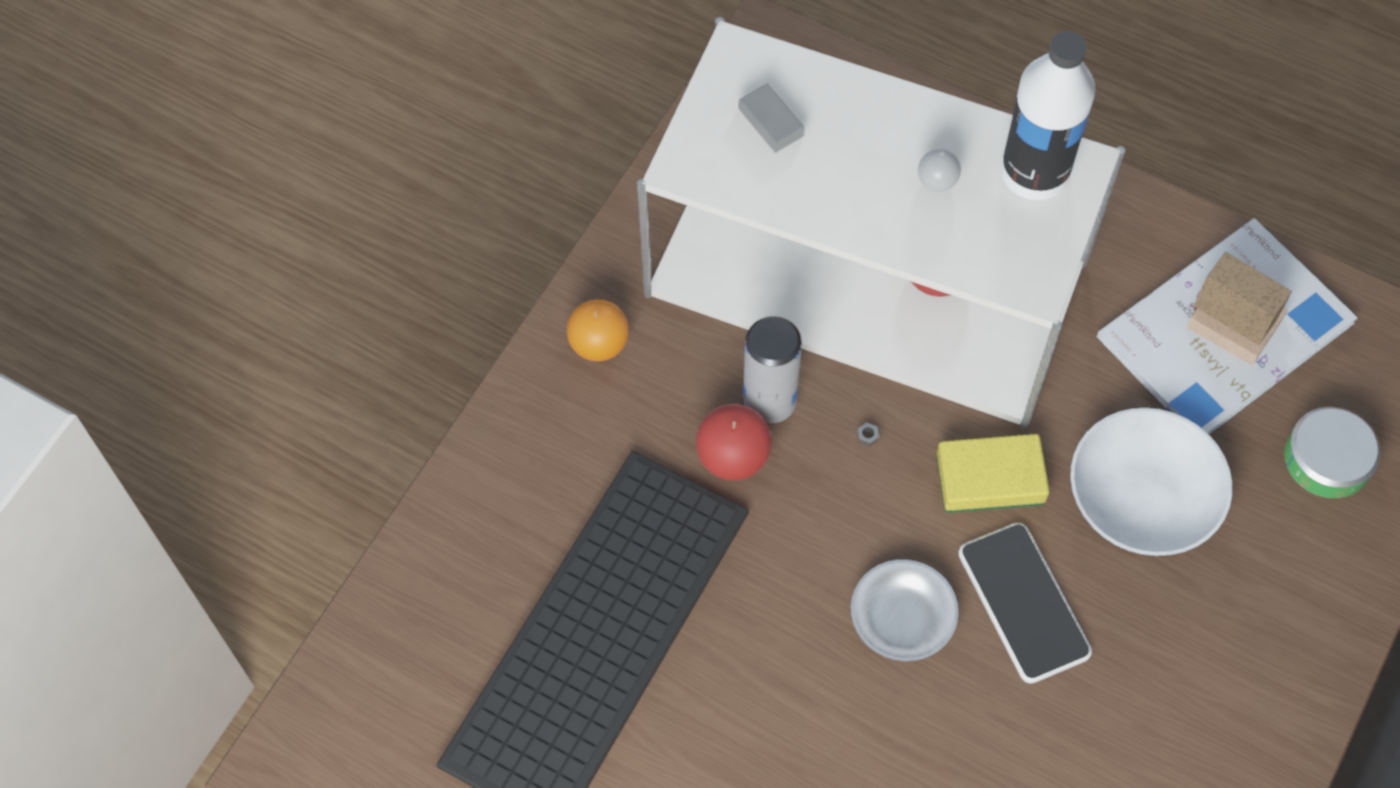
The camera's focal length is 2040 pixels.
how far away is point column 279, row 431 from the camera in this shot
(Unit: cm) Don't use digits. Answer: Two hundred ninety-seven centimetres.
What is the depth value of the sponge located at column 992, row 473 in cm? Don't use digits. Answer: One hundred ninety-five centimetres.
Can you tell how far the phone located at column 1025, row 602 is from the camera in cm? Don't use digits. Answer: One hundred ninety-two centimetres.
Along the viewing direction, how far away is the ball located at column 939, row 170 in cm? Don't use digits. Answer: One hundred eighty-five centimetres.
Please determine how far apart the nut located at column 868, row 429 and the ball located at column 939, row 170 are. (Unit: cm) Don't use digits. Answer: Twenty-nine centimetres.
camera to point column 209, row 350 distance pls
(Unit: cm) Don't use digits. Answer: Three hundred three centimetres.
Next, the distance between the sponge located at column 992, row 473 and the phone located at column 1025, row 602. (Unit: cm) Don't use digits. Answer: Thirteen centimetres.
